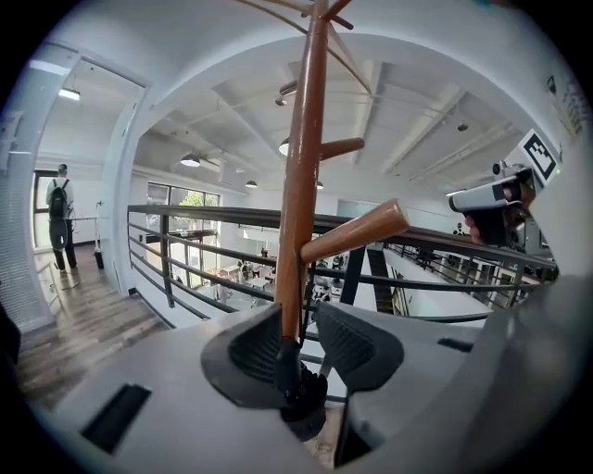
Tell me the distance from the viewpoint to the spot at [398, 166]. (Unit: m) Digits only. 4.06
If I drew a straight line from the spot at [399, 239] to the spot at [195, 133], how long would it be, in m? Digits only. 4.97
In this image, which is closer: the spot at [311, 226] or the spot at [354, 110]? spot at [311, 226]
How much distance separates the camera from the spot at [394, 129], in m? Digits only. 2.61
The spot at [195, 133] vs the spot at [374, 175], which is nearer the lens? spot at [195, 133]
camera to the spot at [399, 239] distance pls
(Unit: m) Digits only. 0.46
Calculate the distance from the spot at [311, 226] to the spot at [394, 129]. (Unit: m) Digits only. 4.41
